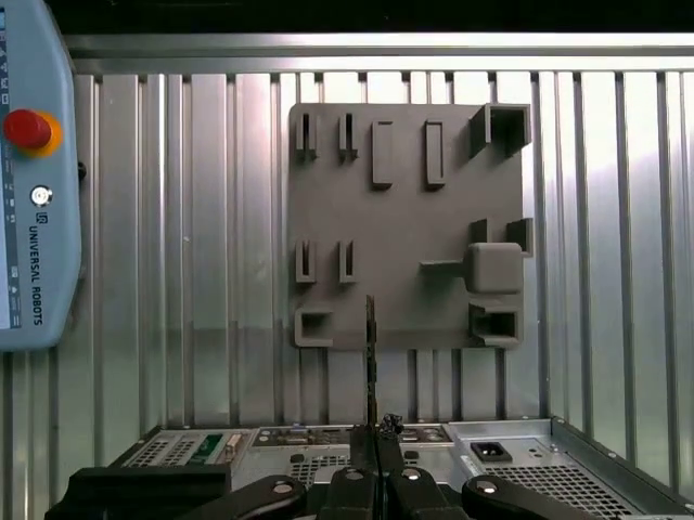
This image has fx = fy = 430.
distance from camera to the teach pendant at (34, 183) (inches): 13.4
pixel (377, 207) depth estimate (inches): 14.9
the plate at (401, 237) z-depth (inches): 14.9
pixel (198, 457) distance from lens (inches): 12.1
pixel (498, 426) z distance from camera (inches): 14.8
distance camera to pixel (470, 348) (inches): 15.2
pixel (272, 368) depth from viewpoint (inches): 15.0
